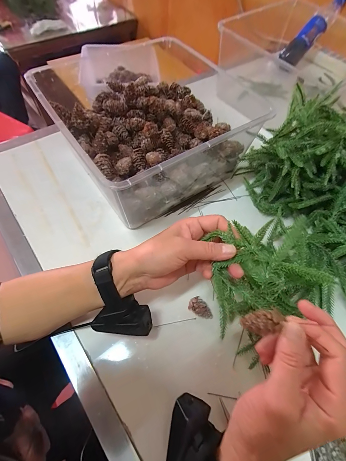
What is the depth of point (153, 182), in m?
0.34
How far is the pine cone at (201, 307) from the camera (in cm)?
32.7
